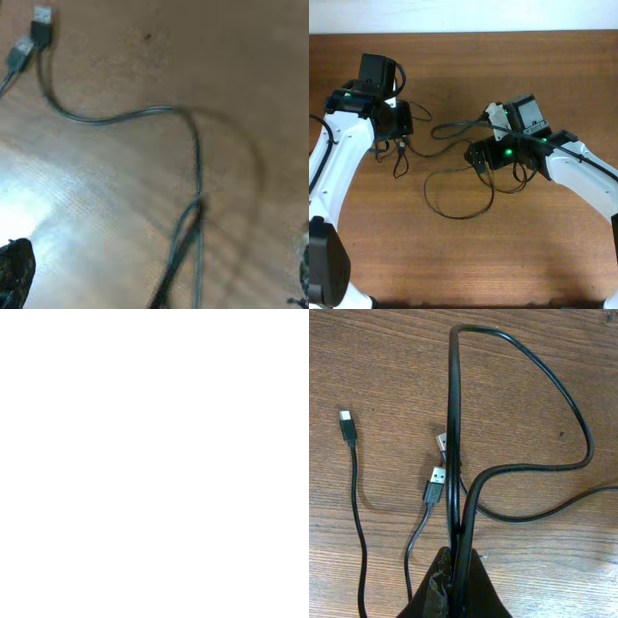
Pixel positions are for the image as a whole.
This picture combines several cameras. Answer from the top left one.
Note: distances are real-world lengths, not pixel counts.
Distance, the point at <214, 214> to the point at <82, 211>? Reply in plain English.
As the crow flies, the point at <214, 214> to the point at <82, 211> is 0.09 metres.

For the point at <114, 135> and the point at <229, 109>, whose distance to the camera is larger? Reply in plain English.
Of the point at <114, 135> and the point at <229, 109>, the one with the larger depth is the point at <114, 135>.

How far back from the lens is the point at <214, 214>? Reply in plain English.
The point at <214, 214> is at a depth of 0.16 metres.

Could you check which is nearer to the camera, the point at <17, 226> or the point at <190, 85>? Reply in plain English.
Between the point at <17, 226> and the point at <190, 85>, the one that comes first in depth is the point at <190, 85>.

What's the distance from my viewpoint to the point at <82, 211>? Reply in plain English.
The point at <82, 211> has a depth from the camera of 0.20 metres.

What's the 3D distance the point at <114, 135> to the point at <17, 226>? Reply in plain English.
The vector from the point at <114, 135> to the point at <17, 226> has a length of 0.11 metres.

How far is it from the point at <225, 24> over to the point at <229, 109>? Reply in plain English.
The distance from the point at <225, 24> to the point at <229, 109> is 0.06 metres.

